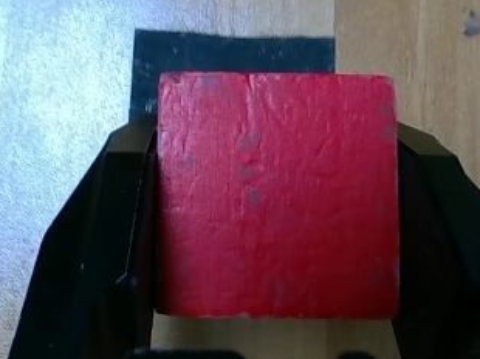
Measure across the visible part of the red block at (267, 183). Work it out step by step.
Actual span: about 4.1 cm
Endpoints: (267, 71), (267, 317)
Span in the image = 317 - 71 = 246 px
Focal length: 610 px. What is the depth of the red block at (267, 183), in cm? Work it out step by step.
Depth = focal length * actual span / span in the image = 610 * 4.1 / 246 = 10.2 cm
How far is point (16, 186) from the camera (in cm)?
14.2
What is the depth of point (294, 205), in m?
0.102
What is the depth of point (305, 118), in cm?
10.5
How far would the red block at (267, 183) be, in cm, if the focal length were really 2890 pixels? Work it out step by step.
Depth = focal length * actual span / span in the image = 2890 * 4.1 / 246 = 48.2 cm
